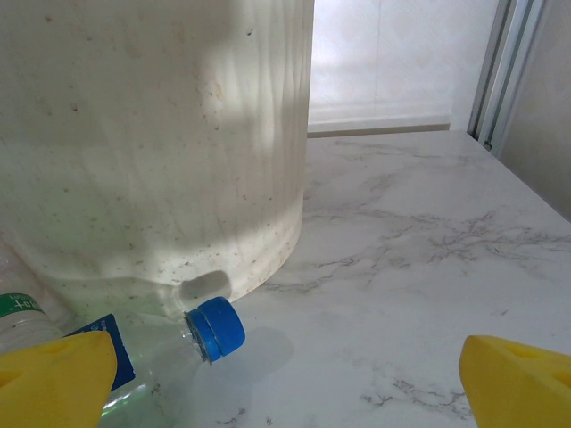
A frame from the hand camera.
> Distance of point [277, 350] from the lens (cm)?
21.0 cm.
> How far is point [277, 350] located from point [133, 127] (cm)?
14.6 cm.
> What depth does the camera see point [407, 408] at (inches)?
7.0 in.
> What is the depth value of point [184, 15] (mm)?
130 mm.
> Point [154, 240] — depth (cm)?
18.2 cm.
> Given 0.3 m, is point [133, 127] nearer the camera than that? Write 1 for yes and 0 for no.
1
